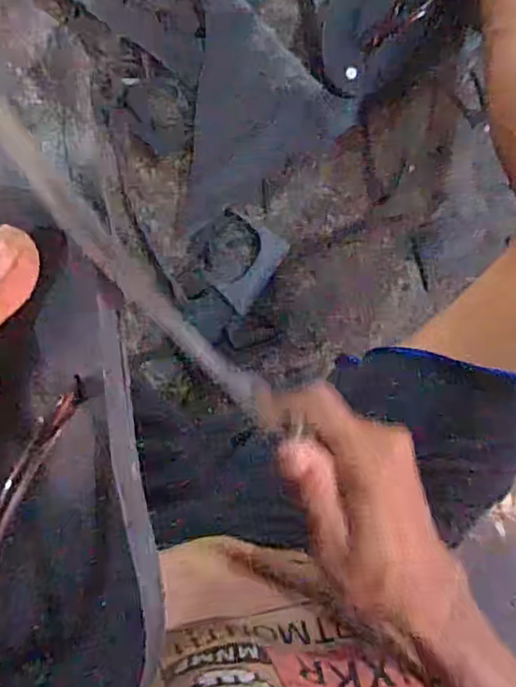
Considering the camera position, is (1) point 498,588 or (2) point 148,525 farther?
(1) point 498,588

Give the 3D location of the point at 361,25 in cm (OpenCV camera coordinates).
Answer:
(11.0, -33.7, 61.0)

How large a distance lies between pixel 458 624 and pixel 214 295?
16.11 inches

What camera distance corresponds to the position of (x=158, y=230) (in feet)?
2.192

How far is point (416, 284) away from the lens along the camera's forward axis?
0.679 metres

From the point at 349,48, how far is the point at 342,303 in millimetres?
277

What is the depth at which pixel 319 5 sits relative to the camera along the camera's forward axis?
61.5 cm

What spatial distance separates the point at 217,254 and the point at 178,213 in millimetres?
61

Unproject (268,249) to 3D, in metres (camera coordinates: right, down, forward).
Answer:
(0.013, -0.108, 0.675)

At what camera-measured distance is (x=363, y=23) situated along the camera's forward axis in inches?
23.97

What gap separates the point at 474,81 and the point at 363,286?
0.817 feet

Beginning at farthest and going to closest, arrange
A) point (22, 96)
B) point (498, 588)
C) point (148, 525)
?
1. point (498, 588)
2. point (22, 96)
3. point (148, 525)

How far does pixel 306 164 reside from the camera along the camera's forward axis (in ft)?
2.178

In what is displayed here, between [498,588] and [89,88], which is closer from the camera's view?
[89,88]

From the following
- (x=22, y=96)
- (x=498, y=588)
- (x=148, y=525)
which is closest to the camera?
(x=148, y=525)

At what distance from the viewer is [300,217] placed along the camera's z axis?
2.220ft

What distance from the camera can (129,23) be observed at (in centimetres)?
62.2

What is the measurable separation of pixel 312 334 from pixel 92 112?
336 mm

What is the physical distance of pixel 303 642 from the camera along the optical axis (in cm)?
37.9

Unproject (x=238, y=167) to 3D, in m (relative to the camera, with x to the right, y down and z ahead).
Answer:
(-0.021, -0.196, 0.658)

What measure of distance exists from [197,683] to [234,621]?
65mm

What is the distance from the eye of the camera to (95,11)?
0.616m

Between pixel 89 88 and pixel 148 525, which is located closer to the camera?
pixel 148 525
